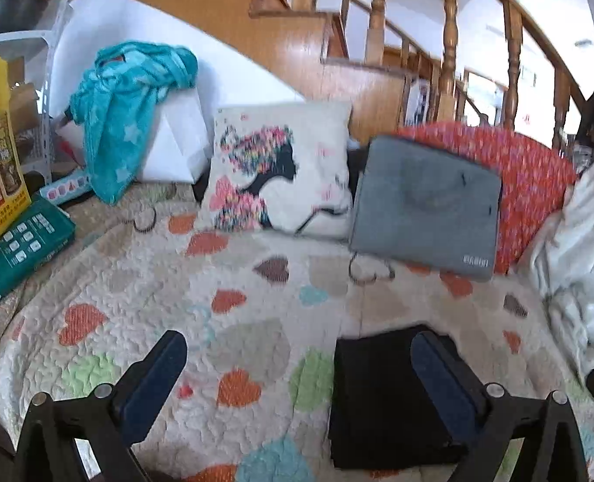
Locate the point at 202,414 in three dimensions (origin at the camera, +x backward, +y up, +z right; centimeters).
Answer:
(-23.5, -19.0, -10.6)

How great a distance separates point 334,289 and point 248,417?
0.286 meters

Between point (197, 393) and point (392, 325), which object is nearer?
point (197, 393)

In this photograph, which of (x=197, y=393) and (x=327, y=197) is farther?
(x=327, y=197)

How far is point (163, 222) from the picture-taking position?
60.4cm

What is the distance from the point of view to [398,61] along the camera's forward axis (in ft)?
6.049

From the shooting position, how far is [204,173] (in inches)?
29.47

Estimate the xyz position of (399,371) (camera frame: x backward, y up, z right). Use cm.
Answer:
(-26.8, -15.1, 12.0)

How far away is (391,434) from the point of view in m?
0.221

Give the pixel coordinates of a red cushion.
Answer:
(531, 178)

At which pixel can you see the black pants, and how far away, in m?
(381, 400), 0.252 m

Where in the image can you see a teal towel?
[126, 108]

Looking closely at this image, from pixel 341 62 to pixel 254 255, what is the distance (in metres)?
0.600

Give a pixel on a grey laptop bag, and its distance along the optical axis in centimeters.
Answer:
[427,206], 55.8 centimeters

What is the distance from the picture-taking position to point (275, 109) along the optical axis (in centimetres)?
62.3

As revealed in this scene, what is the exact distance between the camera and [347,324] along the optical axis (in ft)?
1.318

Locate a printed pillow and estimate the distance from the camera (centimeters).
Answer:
[279, 173], 58.2 centimeters

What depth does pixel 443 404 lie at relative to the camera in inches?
2.71

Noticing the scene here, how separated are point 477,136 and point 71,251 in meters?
0.950

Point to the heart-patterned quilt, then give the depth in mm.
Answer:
(235, 309), 410 mm

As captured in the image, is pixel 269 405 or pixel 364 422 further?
pixel 269 405

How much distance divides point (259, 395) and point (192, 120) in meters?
0.720

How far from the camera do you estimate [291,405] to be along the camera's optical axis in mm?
269
